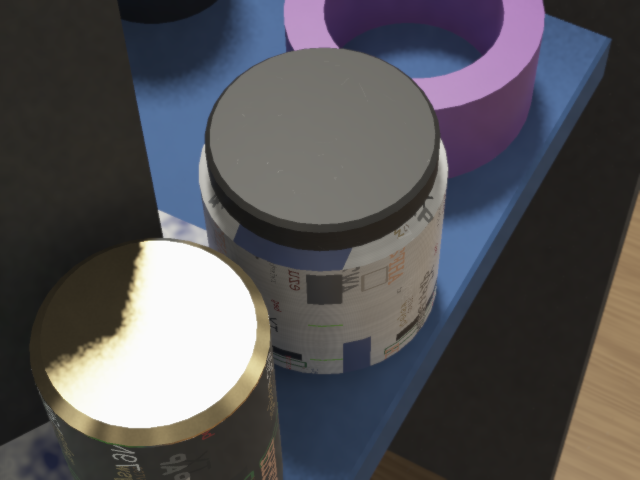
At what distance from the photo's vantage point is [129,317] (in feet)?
1.382

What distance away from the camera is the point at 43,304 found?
0.428 meters

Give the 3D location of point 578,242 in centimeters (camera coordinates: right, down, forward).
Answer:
(18.4, 0.2, 97.5)

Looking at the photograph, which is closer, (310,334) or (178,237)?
(310,334)

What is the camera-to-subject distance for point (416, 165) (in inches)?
18.38

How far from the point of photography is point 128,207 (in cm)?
45.1

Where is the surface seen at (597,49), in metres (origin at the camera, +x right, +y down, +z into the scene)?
(0.127, -0.087, 0.627)

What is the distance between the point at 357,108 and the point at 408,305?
7.8 cm

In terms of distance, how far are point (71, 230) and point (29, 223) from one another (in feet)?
0.058

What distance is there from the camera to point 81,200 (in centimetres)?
43.6

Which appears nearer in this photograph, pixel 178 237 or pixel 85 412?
pixel 85 412

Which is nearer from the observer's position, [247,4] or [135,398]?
[135,398]

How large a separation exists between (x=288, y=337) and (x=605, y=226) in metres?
0.486

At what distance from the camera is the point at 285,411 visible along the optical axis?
52.5 cm

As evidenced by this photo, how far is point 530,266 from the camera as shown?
1.028 m

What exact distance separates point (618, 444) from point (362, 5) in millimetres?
897

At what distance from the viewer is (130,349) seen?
415mm
